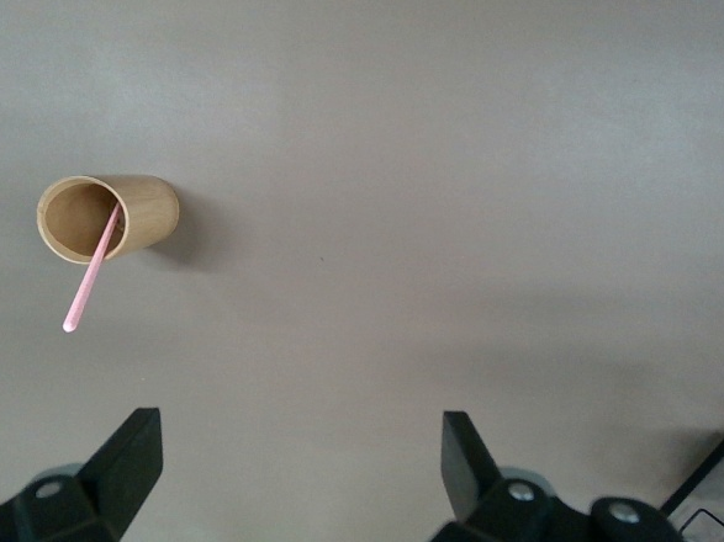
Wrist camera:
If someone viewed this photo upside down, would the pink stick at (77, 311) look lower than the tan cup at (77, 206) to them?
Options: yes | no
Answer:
no
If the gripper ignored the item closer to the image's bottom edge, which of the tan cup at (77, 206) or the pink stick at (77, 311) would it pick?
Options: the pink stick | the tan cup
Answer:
the tan cup
